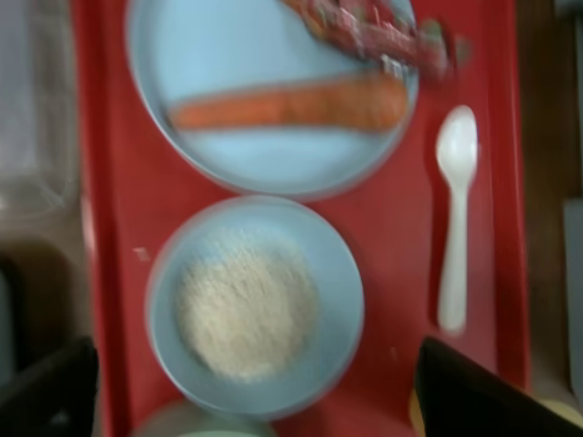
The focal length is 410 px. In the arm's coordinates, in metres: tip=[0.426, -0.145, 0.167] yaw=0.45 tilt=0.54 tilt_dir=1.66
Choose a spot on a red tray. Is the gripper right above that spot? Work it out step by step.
Red tray: at (147, 192)
Going straight down, the gripper lands at: (204, 278)
Gap right in the picture ≈ -0.037 m
Gap up in the picture ≈ 0.053 m
Picture right, in the arm's axes = (cos(yaw), sin(yaw)) = (cos(0.45), sin(0.45)) = (0.900, 0.435)
Picture up, in the arm's axes = (-sin(yaw), cos(yaw)) = (-0.435, 0.900)
Move = gap right × picture right + gap up × picture up = -0.037 × (0.900, 0.435) + 0.053 × (-0.435, 0.900) = (-0.056, 0.032) m
Goal = tip + move = (0.426, -0.145) + (-0.056, 0.032) = (0.370, -0.113) m
Distance to move = √((-0.056)² + 0.032²) = 0.064 m
Lined up (within 0.02 m)? 0.064 ≥ 0.02, so no
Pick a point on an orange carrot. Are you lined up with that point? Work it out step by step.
Orange carrot: at (357, 101)
Going straight down, the gripper lands at: (204, 278)
Gap right in the picture ≈ 0.085 m
Gap up in the picture ≈ 0.107 m
Picture right, in the arm's axes = (cos(yaw), sin(yaw)) = (cos(0.45), sin(0.45)) = (0.900, 0.435)
Picture up, in the arm's axes = (-sin(yaw), cos(yaw)) = (-0.435, 0.900)
Move = gap right × picture right + gap up × picture up = 0.085 × (0.900, 0.435) + 0.107 × (-0.435, 0.900) = (0.030, 0.133) m
Goal = tip + move = (0.426, -0.145) + (0.030, 0.133) = (0.456, -0.012) m
Distance to move = √(0.030² + 0.133²) = 0.136 m
Lined up (within 0.02 m)? 0.136 ≥ 0.02, so no
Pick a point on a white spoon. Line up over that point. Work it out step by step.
White spoon: at (457, 139)
Going straight down, the gripper lands at: (204, 278)
Gap right in the picture ≈ 0.174 m
Gap up in the picture ≈ 0.097 m
Picture right, in the arm's axes = (cos(yaw), sin(yaw)) = (cos(0.45), sin(0.45)) = (0.900, 0.435)
Picture up, in the arm's axes = (-sin(yaw), cos(yaw)) = (-0.435, 0.900)
Move = gap right × picture right + gap up × picture up = 0.174 × (0.900, 0.435) + 0.097 × (-0.435, 0.900) = (0.114, 0.163) m
Goal = tip + move = (0.426, -0.145) + (0.114, 0.163) = (0.540, 0.018) m
Distance to move = √(0.114² + 0.163²) = 0.199 m
Lined up to begin with (within 0.02 m)? 0.199 ≥ 0.02, so no
